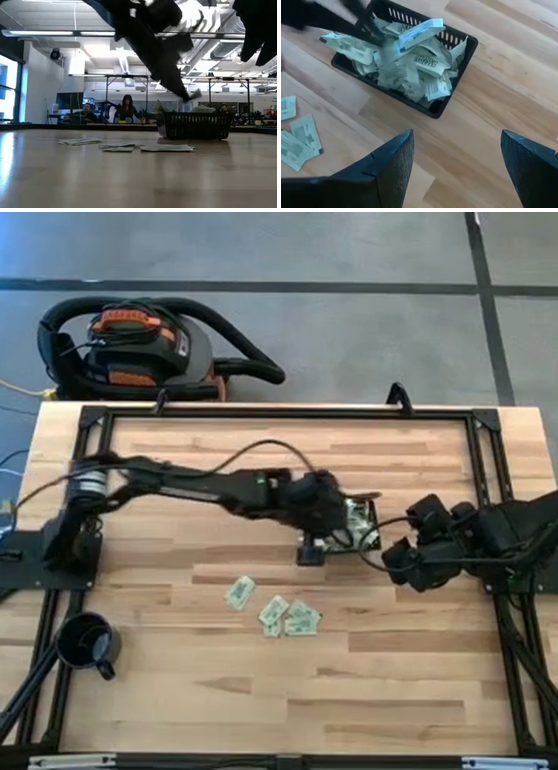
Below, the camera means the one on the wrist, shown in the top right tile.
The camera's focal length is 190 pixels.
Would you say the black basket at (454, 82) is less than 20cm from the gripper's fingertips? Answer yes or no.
yes
